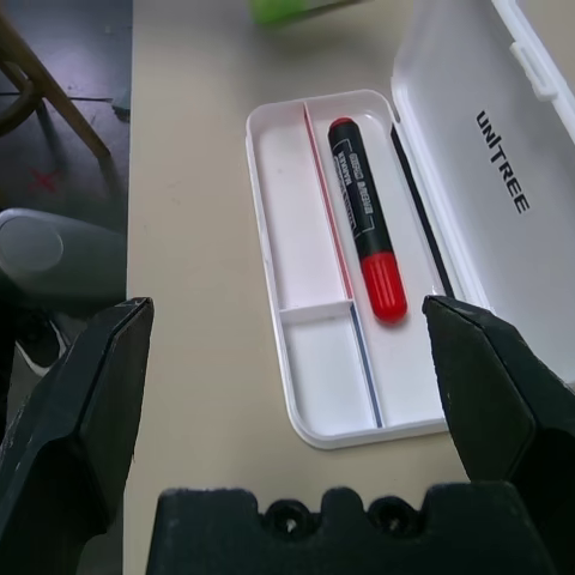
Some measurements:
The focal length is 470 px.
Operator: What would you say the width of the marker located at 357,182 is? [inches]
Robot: about 0.6in
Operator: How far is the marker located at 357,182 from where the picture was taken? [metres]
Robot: about 0.248m
